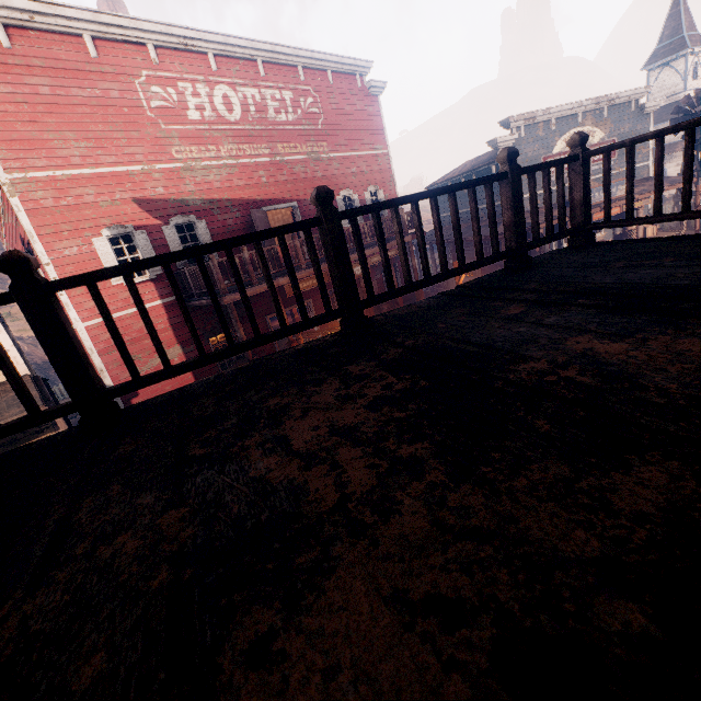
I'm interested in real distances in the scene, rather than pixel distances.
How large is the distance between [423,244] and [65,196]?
1132 cm

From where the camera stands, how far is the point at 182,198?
11.8 m

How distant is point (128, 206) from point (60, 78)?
11.1 feet

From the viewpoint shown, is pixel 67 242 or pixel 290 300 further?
pixel 290 300

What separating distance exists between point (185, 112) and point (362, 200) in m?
8.45

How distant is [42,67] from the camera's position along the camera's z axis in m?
9.22

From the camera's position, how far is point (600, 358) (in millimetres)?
1521

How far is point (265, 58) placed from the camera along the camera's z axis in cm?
1341

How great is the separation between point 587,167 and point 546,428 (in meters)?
3.67

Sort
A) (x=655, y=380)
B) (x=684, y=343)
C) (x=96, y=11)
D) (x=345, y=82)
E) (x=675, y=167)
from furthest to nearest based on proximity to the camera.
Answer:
(x=675, y=167) > (x=345, y=82) > (x=96, y=11) > (x=684, y=343) > (x=655, y=380)

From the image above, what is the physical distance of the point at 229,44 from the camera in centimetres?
1228

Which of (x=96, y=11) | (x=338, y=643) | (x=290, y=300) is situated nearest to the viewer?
(x=338, y=643)

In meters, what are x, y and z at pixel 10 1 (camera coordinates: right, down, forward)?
(-8.27, -8.48, 8.52)

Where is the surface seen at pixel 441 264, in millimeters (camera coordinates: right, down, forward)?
(826, -776, 3164)

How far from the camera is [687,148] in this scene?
9.39 ft

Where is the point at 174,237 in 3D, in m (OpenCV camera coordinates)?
(-5.83, -3.76, 11.62)

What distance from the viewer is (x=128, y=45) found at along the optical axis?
34.4ft

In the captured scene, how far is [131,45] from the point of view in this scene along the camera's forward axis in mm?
10539

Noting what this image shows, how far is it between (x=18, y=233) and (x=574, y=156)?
14.9 metres

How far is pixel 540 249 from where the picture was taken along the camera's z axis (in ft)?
59.6

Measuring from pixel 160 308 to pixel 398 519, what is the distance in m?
12.5

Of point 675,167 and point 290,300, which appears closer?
point 290,300

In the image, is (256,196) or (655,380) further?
(256,196)
